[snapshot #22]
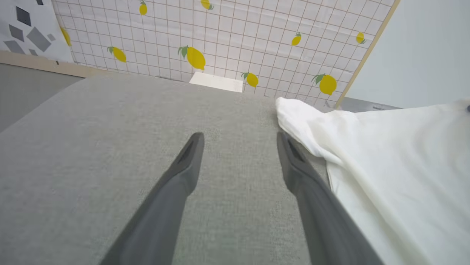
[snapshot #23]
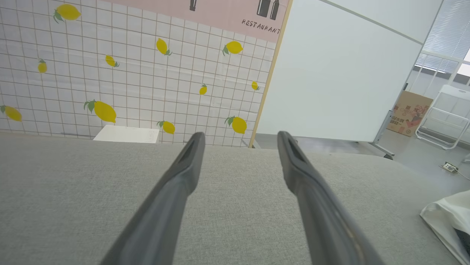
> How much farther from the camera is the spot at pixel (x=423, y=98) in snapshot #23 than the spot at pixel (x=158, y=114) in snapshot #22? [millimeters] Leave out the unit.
2056
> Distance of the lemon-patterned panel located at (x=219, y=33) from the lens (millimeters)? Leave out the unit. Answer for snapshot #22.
696
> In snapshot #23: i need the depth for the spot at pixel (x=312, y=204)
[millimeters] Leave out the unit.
66
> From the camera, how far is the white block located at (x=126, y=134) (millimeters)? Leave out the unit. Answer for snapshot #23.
754
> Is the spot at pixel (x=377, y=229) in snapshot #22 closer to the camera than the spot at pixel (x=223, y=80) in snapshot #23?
yes
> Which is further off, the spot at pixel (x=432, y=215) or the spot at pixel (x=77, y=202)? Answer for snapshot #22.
spot at pixel (x=432, y=215)
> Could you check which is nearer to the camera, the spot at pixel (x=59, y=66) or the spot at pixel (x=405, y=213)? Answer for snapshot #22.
spot at pixel (x=405, y=213)
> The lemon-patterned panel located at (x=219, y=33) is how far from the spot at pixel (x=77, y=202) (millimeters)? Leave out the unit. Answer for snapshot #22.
707
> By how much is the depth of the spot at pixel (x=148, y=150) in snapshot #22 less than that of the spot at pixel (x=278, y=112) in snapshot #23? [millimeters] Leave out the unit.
979
